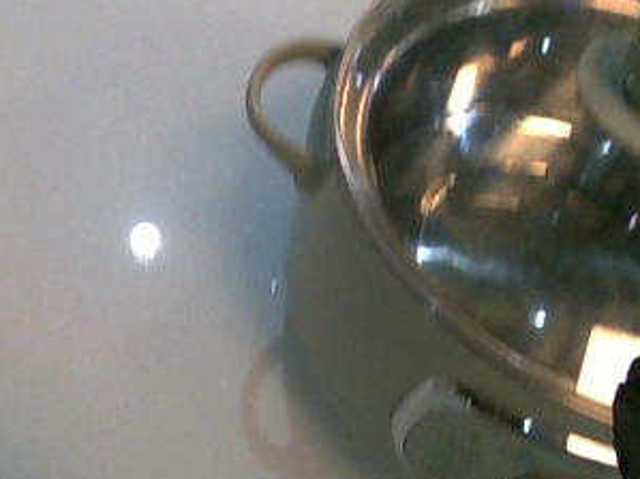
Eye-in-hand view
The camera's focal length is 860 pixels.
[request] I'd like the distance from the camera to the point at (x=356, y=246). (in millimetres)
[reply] Depth: 319 millimetres.
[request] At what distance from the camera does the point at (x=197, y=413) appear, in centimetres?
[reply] Depth: 40.4 centimetres.
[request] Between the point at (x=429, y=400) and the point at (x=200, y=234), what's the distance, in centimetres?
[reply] My estimate is 19.3 centimetres.
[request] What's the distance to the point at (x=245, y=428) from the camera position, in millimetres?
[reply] It's roughly 405 millimetres from the lens.
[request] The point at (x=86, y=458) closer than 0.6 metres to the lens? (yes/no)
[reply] Yes.
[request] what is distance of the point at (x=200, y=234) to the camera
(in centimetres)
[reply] Around 45.4 centimetres.
